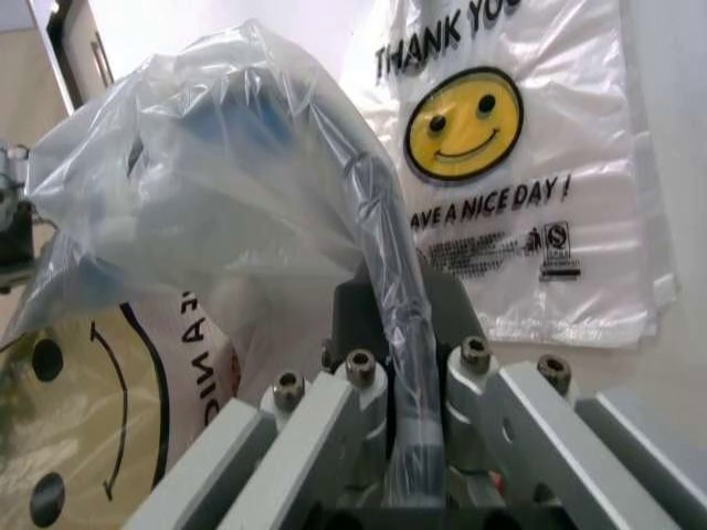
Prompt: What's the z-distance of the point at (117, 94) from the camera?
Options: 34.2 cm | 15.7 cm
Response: 15.7 cm

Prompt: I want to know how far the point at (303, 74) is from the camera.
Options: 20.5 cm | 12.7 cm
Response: 12.7 cm

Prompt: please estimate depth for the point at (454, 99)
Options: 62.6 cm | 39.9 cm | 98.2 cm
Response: 39.9 cm

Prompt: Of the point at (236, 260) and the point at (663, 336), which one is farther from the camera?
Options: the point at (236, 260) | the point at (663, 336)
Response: the point at (663, 336)

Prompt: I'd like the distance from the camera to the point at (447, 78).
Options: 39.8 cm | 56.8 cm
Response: 39.8 cm

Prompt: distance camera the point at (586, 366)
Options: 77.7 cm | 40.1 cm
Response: 40.1 cm

